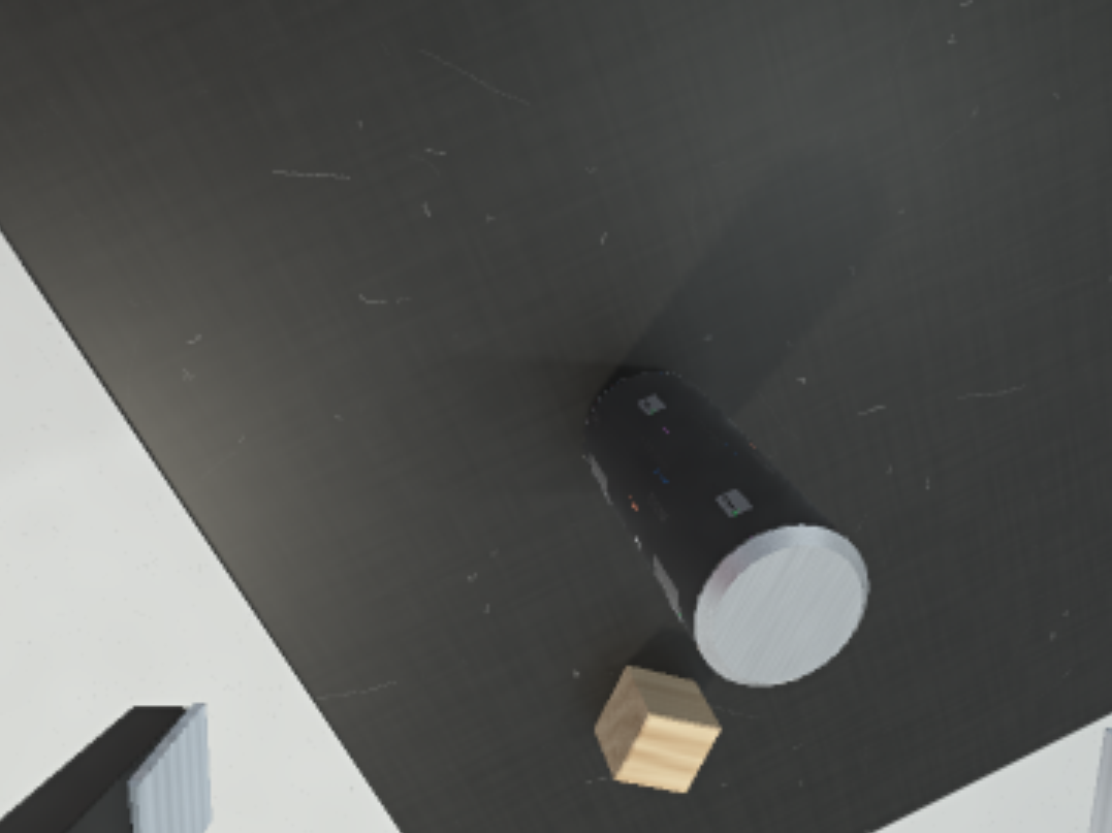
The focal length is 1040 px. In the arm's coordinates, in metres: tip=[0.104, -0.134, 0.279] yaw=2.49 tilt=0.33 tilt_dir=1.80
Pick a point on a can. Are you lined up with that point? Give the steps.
Can: at (723, 531)
Where the gripper would land: (414, 248)
Offset right in the image ≈ 0.071 m
Offset up in the image ≈ -0.053 m
Image right, in the arm's axes = (cos(yaw), sin(yaw)) = (cos(2.49), sin(2.49)) = (-0.795, 0.606)
Image up, in the arm's axes = (-sin(yaw), cos(yaw)) = (-0.606, -0.795)
Move = offset right * image right + offset up * image up = 0.071 * (-0.795, 0.606) + (-0.053) * (-0.606, -0.795) = (-0.024, 0.085) m
Goal = tip + move = (0.104, -0.134) + (-0.024, 0.085) = (0.080, -0.049) m
Length of the move = sqrt((-0.024)^2 + 0.085^2) = 0.088 m
Lined up (within 0.02 m)? 0.088 >= 0.02, so no
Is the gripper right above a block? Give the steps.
Block: at (655, 729)
Where the gripper would land: (414, 248)
Offset right in the image ≈ 0.087 m
Offset up in the image ≈ -0.192 m
Image right, in the arm's axes = (cos(yaw), sin(yaw)) = (cos(2.49), sin(2.49)) = (-0.795, 0.606)
Image up, in the arm's axes = (-sin(yaw), cos(yaw)) = (-0.606, -0.795)
Move = offset right * image right + offset up * image up = 0.087 * (-0.795, 0.606) + (-0.192) * (-0.606, -0.795) = (0.047, 0.205) m
Goal = tip + move = (0.104, -0.134) + (0.047, 0.205) = (0.151, 0.071) m
Length of the move = sqrt(0.047^2 + 0.205^2) = 0.210 m
Lined up (within 0.02 m)? 0.210 >= 0.02, so no
